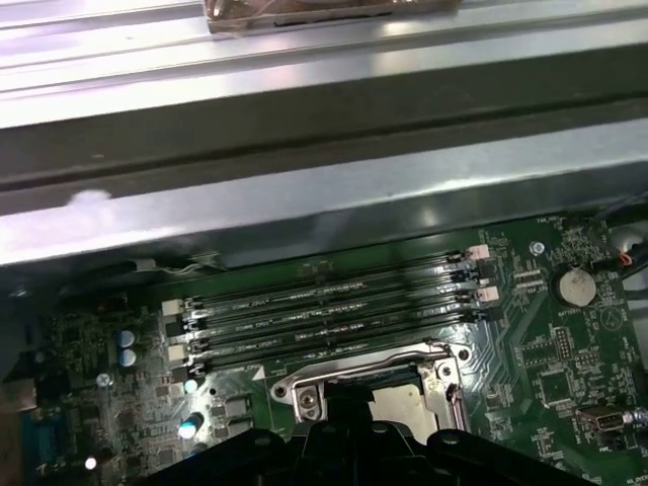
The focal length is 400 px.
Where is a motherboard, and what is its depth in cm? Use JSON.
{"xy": [154, 374], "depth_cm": 19.7}
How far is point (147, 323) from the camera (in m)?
0.20
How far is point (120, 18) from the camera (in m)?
0.24
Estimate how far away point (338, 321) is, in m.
0.20
